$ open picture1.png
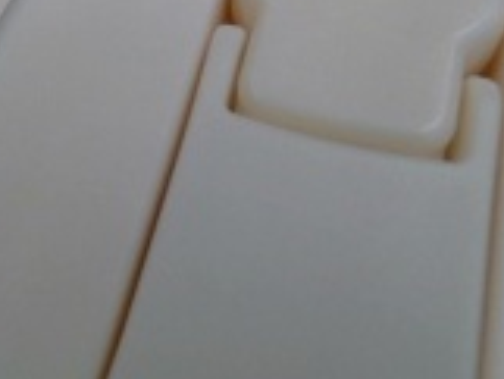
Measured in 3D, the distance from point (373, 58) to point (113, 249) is 3.1 cm.
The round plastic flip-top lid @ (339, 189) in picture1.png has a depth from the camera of 6.2 cm.
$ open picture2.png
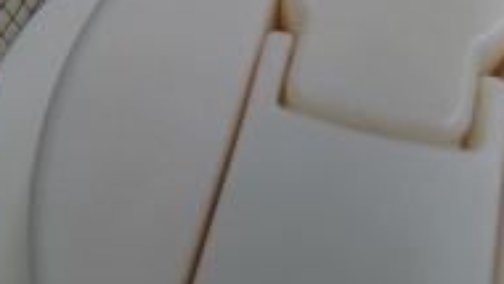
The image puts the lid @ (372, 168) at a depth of 6.1 cm.
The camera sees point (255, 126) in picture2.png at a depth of 6.5 cm.
